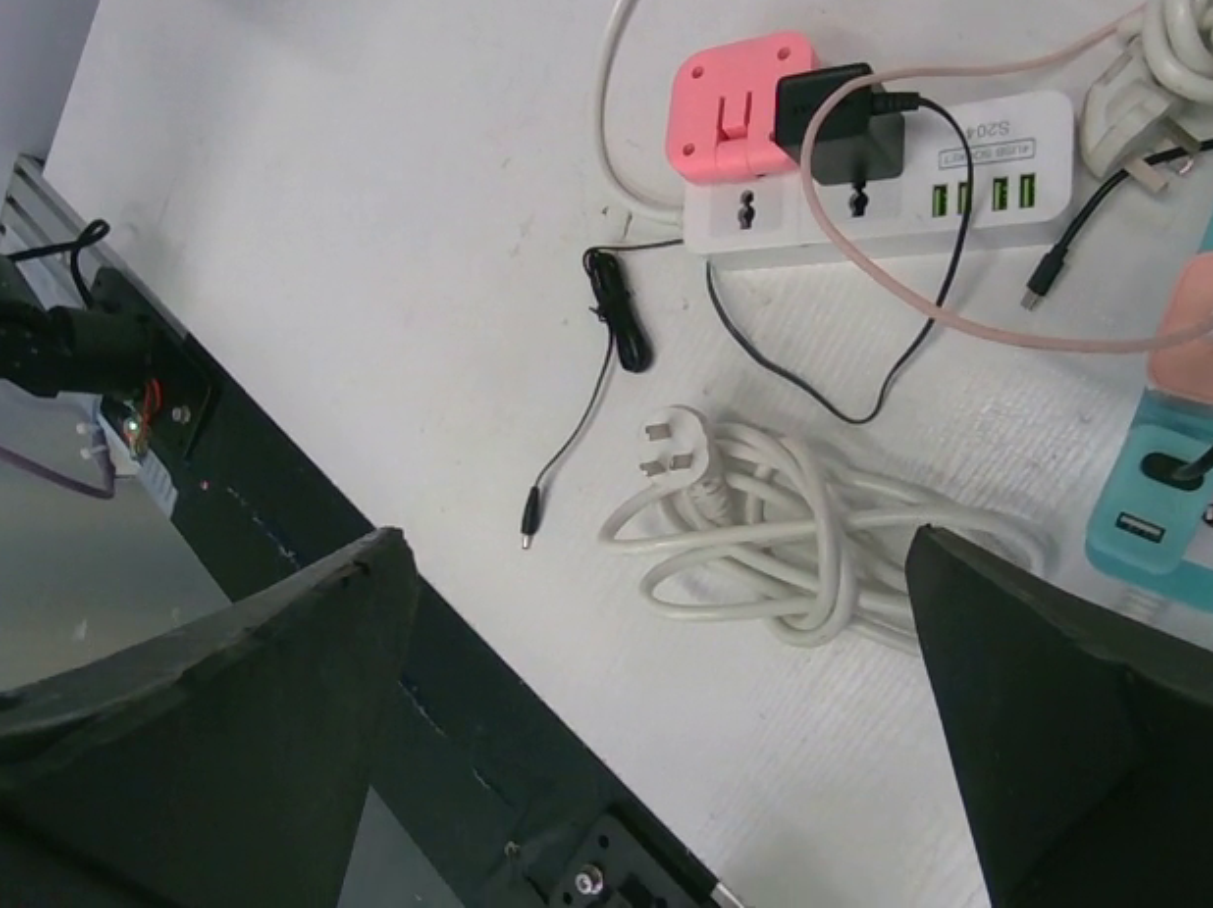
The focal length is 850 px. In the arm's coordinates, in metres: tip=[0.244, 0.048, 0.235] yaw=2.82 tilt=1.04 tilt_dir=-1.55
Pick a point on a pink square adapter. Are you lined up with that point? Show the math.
Pink square adapter: pixel (719, 144)
Spot straight below the gripper: (944, 517)
Gap right in the picture ≈ -0.077 m
Gap up in the picture ≈ 0.155 m
Picture right, in the arm's axes = (cos(yaw), sin(yaw)) = (cos(2.82), sin(2.82)) = (-0.949, 0.316)
Picture up, in the arm's axes = (-sin(yaw), cos(yaw)) = (-0.316, -0.949)
Move = gap right * picture right + gap up * picture up = -0.077 * (-0.949, 0.316) + 0.155 * (-0.316, -0.949) = (0.024, -0.171) m
Goal = tip + move = (0.244, 0.048) + (0.024, -0.171) = (0.268, -0.123) m
Distance to move = sqrt(0.024^2 + (-0.171)^2) = 0.173 m
Lined up (within 0.02 m)? 0.173 >= 0.02, so no
